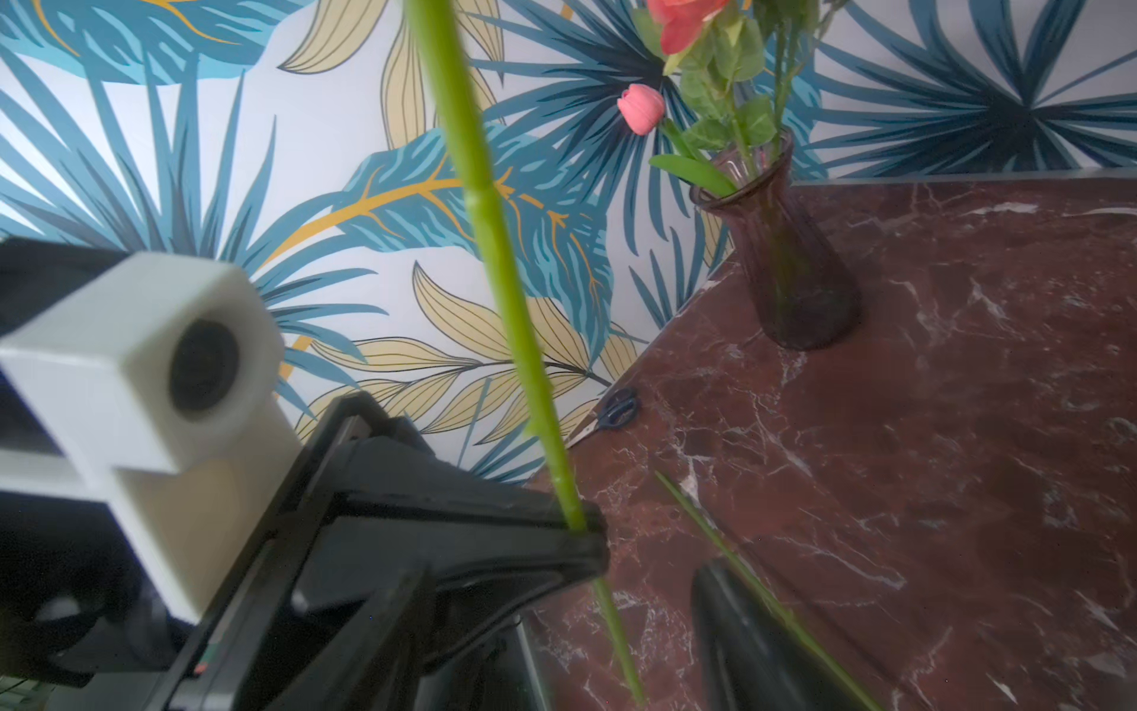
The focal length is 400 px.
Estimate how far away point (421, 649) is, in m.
0.090
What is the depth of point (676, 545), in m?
0.425
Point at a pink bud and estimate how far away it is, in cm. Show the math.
Location: (641, 105)
Edge pixels: (623, 92), (658, 122)
Size in the image = sqrt((658 - 623)^2 + (122 - 92)^2) = 46 px
True size: about 4.3 cm
Depth = focal length * true size / size in the image = 400 * 4.3 / 46 = 37.4 cm
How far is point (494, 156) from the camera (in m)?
0.549
